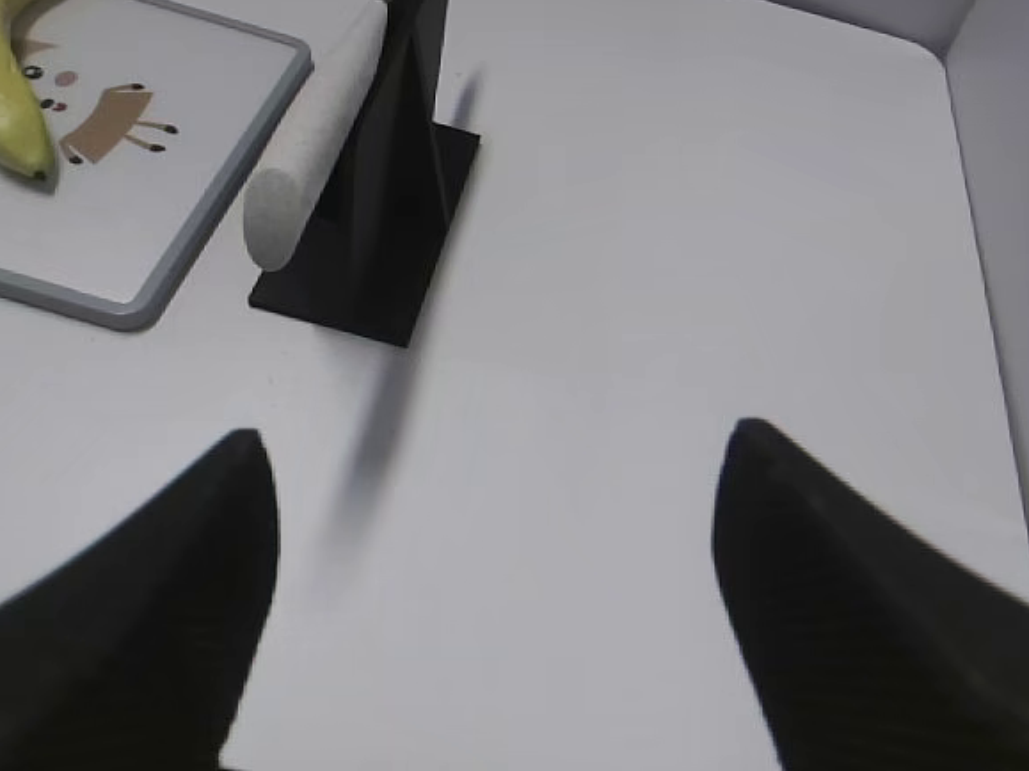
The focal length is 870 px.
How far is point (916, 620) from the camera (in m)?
0.074
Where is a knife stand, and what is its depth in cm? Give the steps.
Position in the image: (356, 278)
Edges: (326, 326), (447, 3)
Size in the image = sqrt((447 - 326)^2 + (326 - 3)^2) = 345 px
Physical size: about 17.1 cm
Distance = focal length * physical size / size in the image = 870 * 17.1 / 345 = 43.1 cm
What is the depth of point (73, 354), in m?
0.386
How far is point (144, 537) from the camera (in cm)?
8.8
